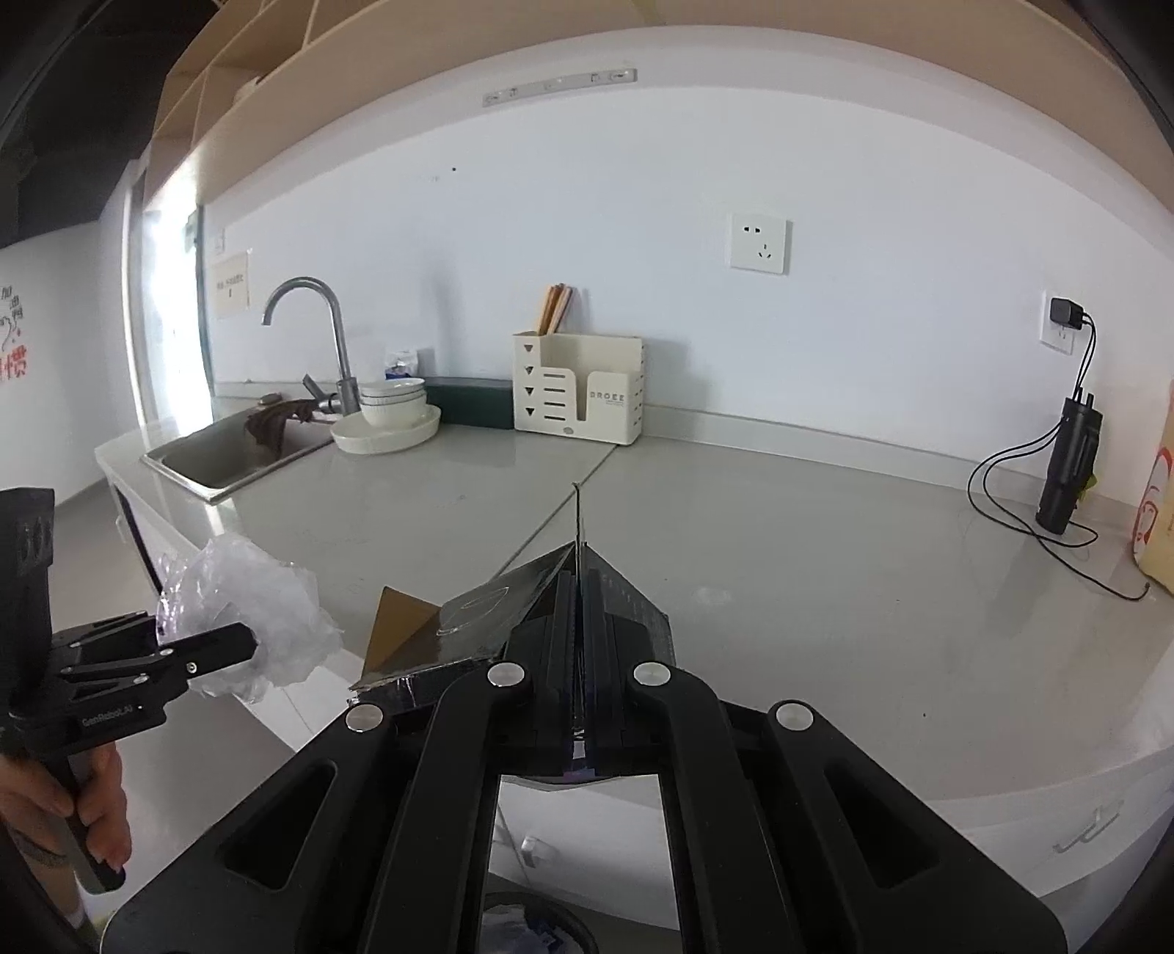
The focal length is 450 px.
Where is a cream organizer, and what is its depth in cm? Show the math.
Pixel: (577, 385)
Opposite edges: (513, 384), (643, 391)
Apparent size = √((643 − 513)² + (391 − 384)²) = 130 px
True size ≈ 18.8 cm
Depth = focal length × true size ÷ apparent size = 450 × 18.8 ÷ 130 = 65.1 cm
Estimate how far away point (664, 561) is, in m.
0.379
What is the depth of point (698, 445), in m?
0.649
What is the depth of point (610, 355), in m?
0.617
